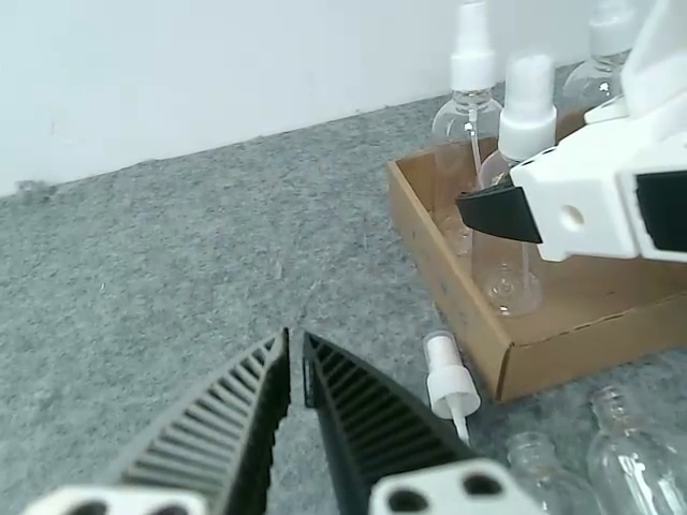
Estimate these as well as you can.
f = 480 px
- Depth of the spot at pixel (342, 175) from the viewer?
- 37 centimeters.
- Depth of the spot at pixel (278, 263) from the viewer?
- 31 centimeters.
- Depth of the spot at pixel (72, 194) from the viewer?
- 40 centimeters.
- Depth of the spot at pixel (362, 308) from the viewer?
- 28 centimeters.
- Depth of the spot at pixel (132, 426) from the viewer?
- 25 centimeters.
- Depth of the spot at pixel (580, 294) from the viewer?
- 27 centimeters.
